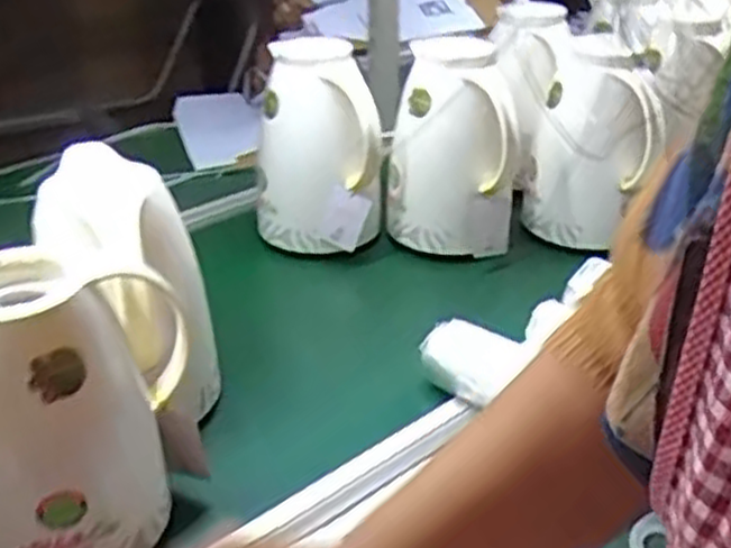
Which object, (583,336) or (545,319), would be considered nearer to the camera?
(583,336)

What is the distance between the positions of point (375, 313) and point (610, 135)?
39.5cm

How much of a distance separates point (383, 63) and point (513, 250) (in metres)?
0.47

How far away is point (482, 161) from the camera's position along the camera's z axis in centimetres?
106.8

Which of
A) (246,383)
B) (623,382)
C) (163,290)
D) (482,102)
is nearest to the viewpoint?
(623,382)

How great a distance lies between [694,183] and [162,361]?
51.0 cm

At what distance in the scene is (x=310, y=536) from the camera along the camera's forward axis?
2.309 ft

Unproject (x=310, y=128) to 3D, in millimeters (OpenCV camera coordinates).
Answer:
(-72, -189, 1121)

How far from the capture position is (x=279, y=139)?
42.64 inches

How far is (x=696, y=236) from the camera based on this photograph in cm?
30.4

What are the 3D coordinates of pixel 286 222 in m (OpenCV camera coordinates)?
(-0.103, -0.067, 1.132)

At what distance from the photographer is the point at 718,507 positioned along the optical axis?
28.8cm

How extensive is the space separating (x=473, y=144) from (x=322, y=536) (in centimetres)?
54.6

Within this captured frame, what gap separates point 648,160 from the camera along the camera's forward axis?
1.03 m

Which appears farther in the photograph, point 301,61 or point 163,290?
point 301,61

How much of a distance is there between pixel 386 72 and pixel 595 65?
0.38 meters

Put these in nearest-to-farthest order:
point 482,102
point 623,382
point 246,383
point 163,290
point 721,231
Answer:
point 721,231, point 623,382, point 163,290, point 246,383, point 482,102

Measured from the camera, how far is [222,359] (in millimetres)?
854

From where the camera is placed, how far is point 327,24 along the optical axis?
4.984 ft

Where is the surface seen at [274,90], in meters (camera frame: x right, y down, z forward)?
(-0.112, -0.226, 1.062)

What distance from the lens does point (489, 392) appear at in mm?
851

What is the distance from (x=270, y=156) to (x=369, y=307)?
239 mm
